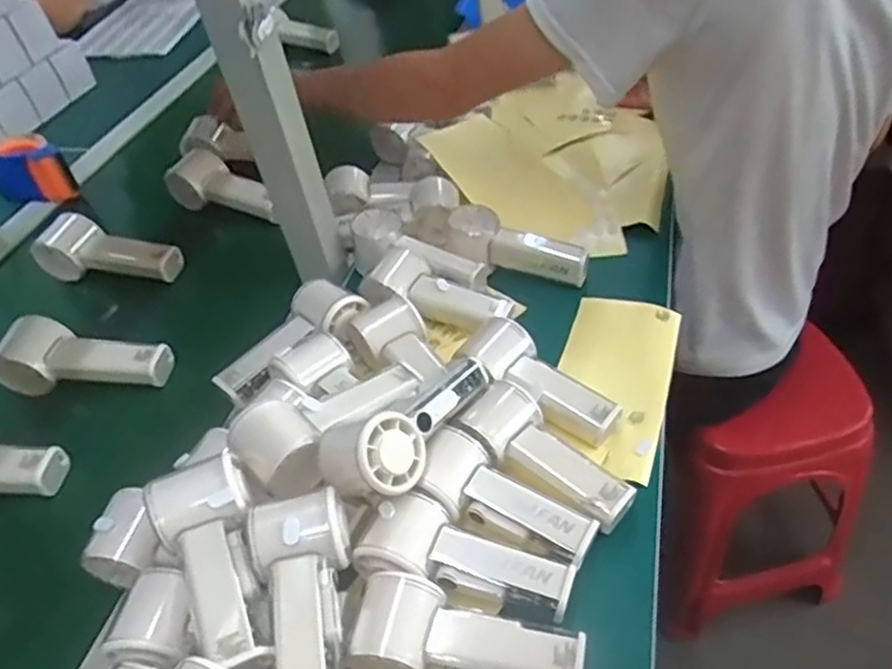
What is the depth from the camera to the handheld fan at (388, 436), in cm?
52.7
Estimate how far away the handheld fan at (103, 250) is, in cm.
77.4
